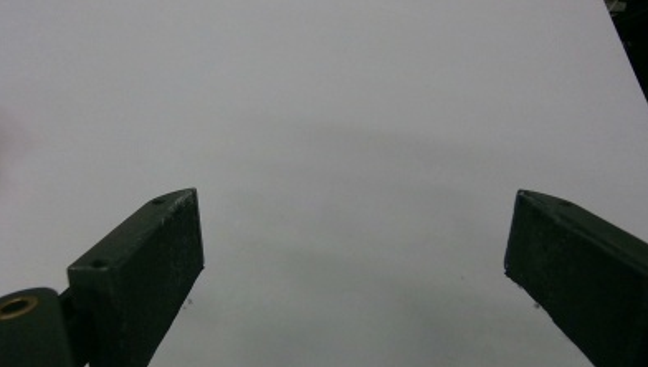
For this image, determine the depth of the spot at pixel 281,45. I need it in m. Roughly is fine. 0.21 meters
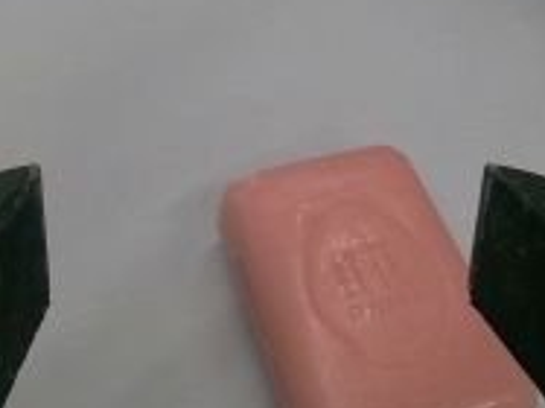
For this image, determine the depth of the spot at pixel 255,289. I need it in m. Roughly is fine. 0.15 meters
